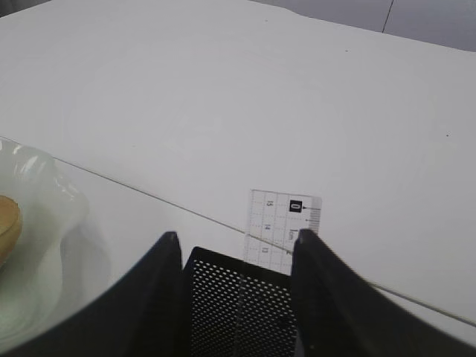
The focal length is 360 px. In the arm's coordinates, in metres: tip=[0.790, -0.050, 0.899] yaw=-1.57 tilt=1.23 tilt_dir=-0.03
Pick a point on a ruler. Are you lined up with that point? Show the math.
Ruler: at (273, 230)
Spot straight below the gripper: (223, 326)
Error right in the image ≈ 0.017 m
Error up in the image ≈ 0.019 m
Image right, in the arm's axes = (cos(yaw), sin(yaw)) = (cos(-1.57), sin(-1.57)) = (0.001, -1.000)
Image up, in the arm's axes = (-sin(yaw), cos(yaw)) = (1.000, 0.001)
Move = error right × image right + error up × image up = 0.017 × (0.001, -1.000) + 0.019 × (1.000, 0.001) = (0.019, -0.017) m
New position = tip + move = (0.790, -0.050) + (0.019, -0.017) = (0.809, -0.067) m
Length of the move = √(0.019² + (-0.017)²) = 0.025 m
Lined up (within 0.02 m)? 0.025 ≥ 0.02, so no
